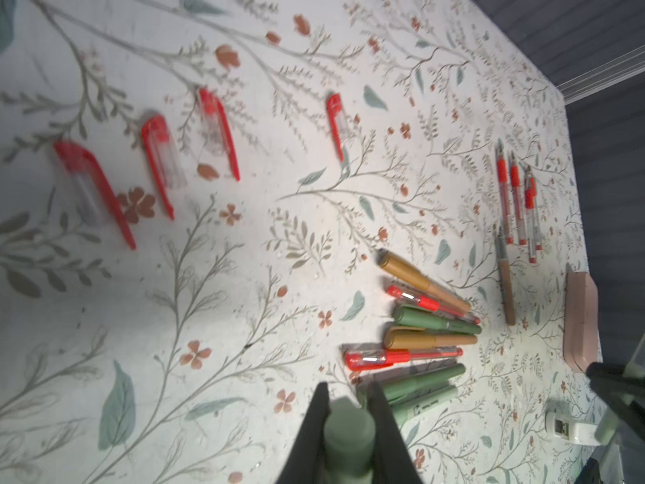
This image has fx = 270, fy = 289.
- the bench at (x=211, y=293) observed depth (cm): 16
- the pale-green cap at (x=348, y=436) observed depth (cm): 6
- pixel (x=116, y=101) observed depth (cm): 15
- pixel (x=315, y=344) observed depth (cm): 19
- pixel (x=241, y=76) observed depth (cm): 18
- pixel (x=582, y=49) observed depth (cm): 53
